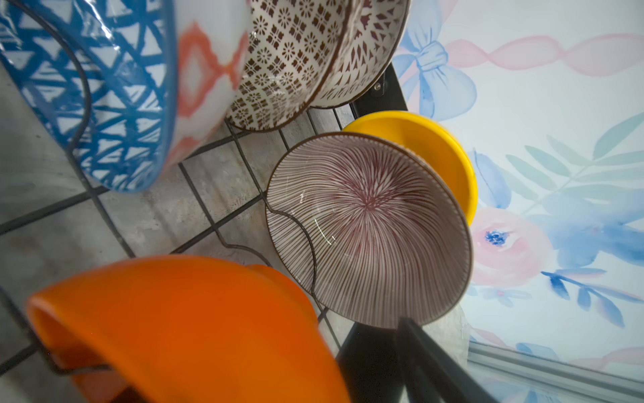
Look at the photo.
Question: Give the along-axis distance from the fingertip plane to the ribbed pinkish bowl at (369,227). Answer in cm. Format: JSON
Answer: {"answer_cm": 7.8}

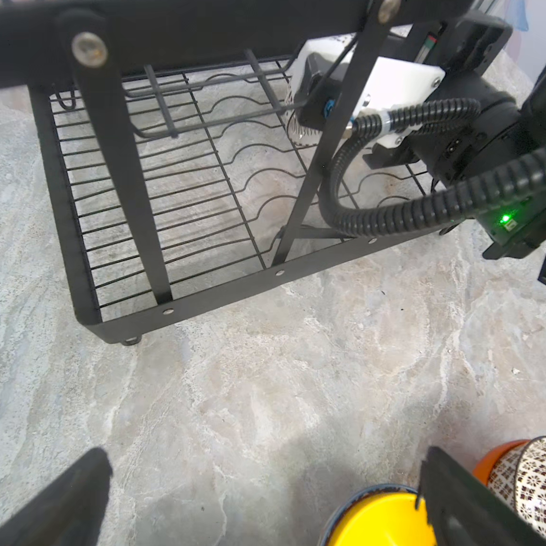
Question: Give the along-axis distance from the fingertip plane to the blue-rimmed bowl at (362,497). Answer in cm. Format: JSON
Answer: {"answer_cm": 7.4}

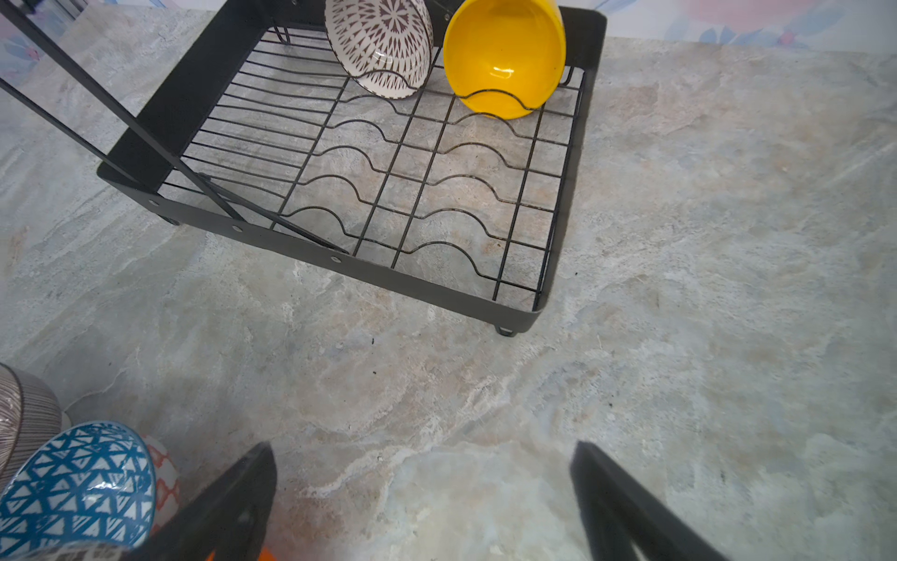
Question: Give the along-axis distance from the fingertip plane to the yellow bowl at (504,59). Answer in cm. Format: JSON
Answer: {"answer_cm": 30.7}

